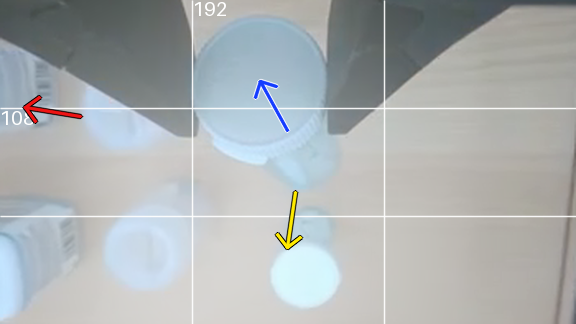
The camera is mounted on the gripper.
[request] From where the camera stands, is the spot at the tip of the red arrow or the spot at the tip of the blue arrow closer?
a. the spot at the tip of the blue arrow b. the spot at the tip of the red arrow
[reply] a.
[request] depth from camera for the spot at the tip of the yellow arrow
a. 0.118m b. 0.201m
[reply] b.
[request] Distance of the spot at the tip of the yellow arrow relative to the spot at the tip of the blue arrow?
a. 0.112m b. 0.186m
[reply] a.
